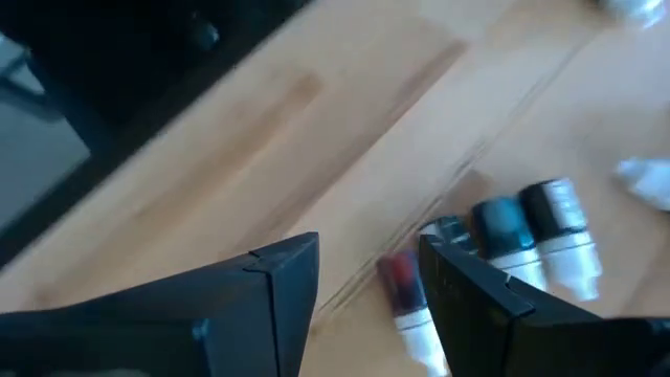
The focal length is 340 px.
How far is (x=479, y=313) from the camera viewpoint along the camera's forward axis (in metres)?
0.069

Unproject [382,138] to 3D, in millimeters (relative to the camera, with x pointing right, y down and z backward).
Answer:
(21, -26, -177)

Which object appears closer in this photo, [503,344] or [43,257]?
[503,344]

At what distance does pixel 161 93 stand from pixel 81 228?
0.087m

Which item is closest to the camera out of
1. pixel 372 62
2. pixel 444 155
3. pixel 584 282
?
pixel 584 282

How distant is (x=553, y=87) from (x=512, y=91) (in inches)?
0.81

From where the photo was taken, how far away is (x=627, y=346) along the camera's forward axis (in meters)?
0.038

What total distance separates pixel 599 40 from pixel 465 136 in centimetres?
9.2

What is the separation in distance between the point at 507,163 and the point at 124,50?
0.777 feet

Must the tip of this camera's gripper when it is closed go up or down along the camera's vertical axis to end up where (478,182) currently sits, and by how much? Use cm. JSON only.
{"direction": "up", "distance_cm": 2.1}

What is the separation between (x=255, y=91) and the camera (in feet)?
0.642

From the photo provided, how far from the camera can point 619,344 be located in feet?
0.128

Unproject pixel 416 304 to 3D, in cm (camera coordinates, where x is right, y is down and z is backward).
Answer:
(3.2, 4.9, -14.5)

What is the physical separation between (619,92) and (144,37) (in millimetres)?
274

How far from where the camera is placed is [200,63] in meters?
0.205

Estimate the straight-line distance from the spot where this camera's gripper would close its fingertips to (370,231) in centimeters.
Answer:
5.4

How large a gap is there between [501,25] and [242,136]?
158mm

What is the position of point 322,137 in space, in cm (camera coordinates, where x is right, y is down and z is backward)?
(-1.0, -2.7, -18.1)

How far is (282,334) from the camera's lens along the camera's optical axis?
0.066 metres

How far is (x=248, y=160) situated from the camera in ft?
0.598

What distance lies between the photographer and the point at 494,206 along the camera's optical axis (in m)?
0.150

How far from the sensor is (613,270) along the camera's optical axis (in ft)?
0.476

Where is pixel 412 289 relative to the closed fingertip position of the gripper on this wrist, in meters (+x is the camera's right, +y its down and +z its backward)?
(0.020, 0.025, -0.038)

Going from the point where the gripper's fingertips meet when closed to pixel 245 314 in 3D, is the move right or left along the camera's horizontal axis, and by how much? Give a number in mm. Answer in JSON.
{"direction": "left", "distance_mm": 25}

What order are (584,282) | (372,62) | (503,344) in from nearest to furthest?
(503,344) < (584,282) < (372,62)
